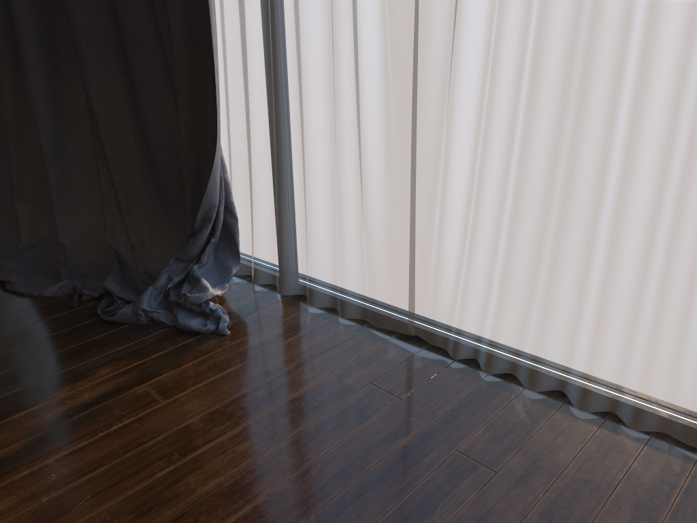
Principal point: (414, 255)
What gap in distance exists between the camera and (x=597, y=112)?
1538 mm

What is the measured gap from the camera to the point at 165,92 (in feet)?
7.46

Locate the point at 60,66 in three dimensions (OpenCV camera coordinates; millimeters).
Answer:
(-1470, -785, 2487)

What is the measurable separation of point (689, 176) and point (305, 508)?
1224mm

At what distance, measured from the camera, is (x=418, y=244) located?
6.54 feet

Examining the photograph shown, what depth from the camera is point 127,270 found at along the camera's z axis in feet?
8.24

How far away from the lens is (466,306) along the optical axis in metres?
1.94

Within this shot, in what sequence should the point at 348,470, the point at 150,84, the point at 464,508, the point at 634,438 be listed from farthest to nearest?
the point at 150,84 → the point at 634,438 → the point at 348,470 → the point at 464,508

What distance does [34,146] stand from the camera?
8.78 feet

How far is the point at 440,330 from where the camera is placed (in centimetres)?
206

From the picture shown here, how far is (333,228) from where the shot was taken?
7.29 feet

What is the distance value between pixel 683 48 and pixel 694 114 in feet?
0.51

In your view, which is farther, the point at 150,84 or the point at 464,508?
the point at 150,84

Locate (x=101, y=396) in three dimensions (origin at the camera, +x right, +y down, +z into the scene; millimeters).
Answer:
(-952, 429, 1822)

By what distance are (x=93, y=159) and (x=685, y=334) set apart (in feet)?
7.96

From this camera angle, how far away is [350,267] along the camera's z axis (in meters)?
2.20

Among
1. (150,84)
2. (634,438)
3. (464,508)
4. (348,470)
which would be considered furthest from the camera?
(150,84)

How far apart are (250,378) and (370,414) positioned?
0.43m

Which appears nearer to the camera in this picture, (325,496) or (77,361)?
(325,496)

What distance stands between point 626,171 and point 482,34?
1.80 ft

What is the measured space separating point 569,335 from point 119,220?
193 centimetres

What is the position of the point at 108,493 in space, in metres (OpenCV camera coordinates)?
(-0.75, 0.59, 1.48)

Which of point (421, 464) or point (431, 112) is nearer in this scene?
point (421, 464)
